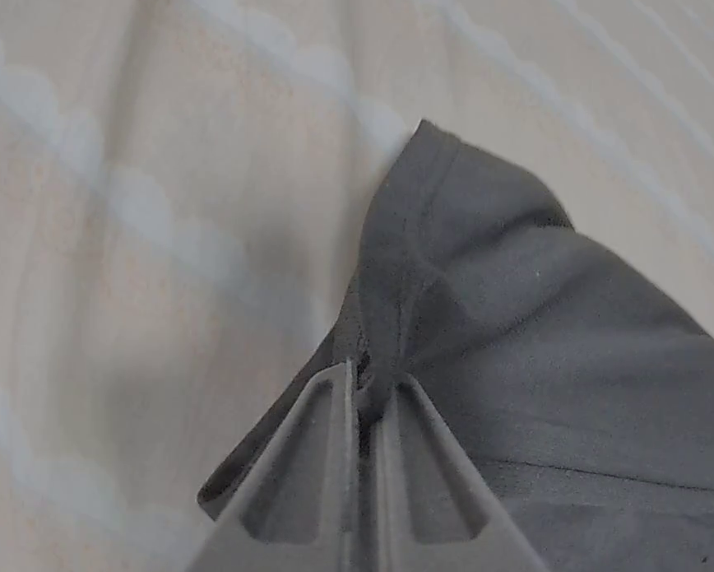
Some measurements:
From where the picture was taken, the surface at (137, 151) is about 11.9 centimetres away.
Checking the surface at (494, 110) against the surface at (215, 247), the one with less depth is the surface at (215, 247).
Measured from the camera, the surface at (295, 287) is 13.4 centimetres away.
When the surface at (235, 214) and the surface at (563, 5) are compared by camera distance, the farther is the surface at (563, 5).
Measured from the camera, the surface at (371, 136) is 14.8 centimetres away.
